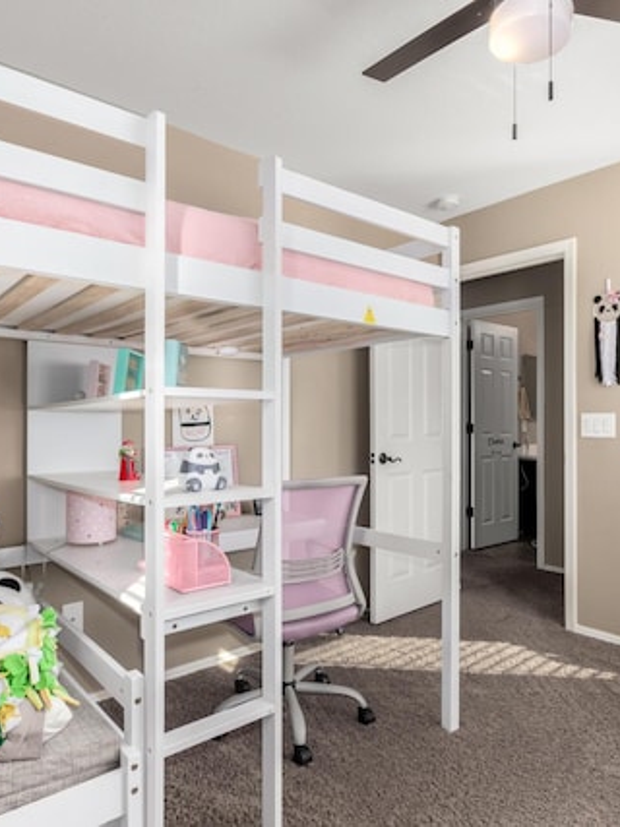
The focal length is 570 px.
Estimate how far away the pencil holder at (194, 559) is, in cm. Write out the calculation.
Endpoints: (165, 566), (231, 566)
Real size ≈ 16.9 cm
Apparent size = 231 - 165 = 66 px
Depth = focal length × real size / apparent size = 570 × 16.9 / 66 = 146.0 cm
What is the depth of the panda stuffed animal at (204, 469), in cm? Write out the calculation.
Endpoints: (178, 475), (227, 475)
Real size ≈ 12.3 cm
Apparent size = 227 - 178 = 49 px
Depth = focal length × real size / apparent size = 570 × 12.3 / 49 = 143.1 cm
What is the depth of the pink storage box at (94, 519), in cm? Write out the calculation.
Endpoints: (86, 494), (86, 546)
Real size ≈ 18.1 cm
Apparent size = 546 - 494 = 52 px
Depth = focal length × real size / apparent size = 570 × 18.1 / 52 = 198.4 cm
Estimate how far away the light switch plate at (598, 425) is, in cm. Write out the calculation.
Endpoints: (579, 425), (616, 425)
Real size ≈ 19.6 cm
Apparent size = 616 - 579 = 37 px
Depth = focal length × real size / apparent size = 570 × 19.6 / 37 = 301.9 cm
